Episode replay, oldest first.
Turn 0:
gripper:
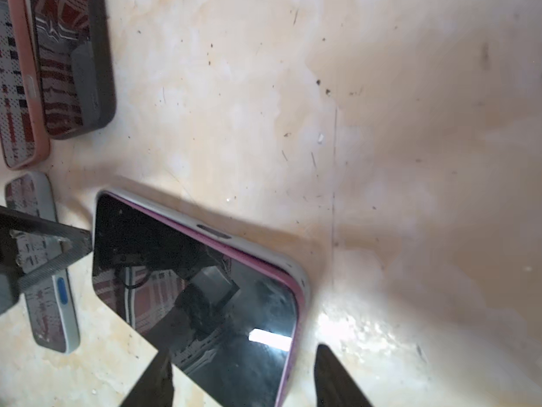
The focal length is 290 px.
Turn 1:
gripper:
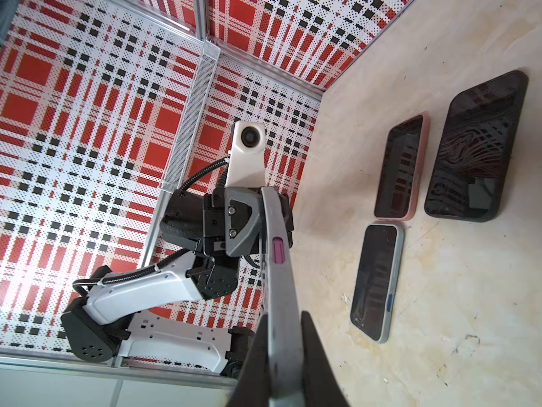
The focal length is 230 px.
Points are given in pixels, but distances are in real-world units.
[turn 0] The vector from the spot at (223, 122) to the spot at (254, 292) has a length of three inches.
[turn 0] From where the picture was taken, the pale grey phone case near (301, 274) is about five inches away.
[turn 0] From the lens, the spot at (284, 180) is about five inches away.
